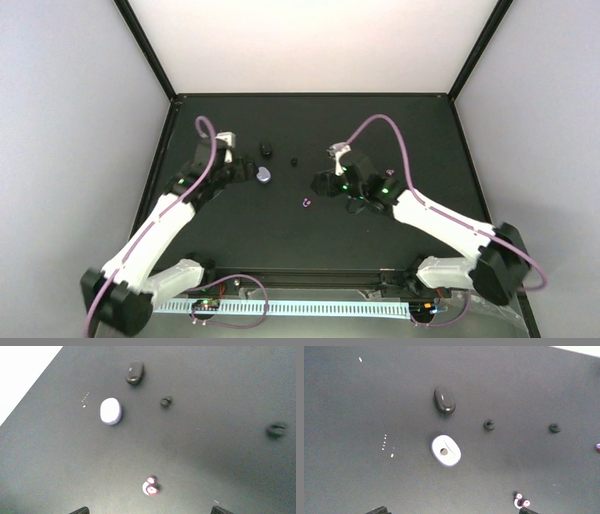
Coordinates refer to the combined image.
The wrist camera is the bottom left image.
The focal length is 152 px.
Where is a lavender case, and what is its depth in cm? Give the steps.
Location: (111, 411)
Edges: (111, 397), (111, 425)
Size in pixels = 425 - 397 = 28 px
Real size ≈ 6.2 cm
Distance from the camera = focal length · real size / size in pixels = 152 · 6.2 / 28 = 33.7 cm
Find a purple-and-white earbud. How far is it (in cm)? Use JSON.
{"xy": [150, 488], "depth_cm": 24.8}
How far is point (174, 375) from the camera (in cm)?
34.2
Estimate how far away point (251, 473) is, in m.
0.23
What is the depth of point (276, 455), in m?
0.22
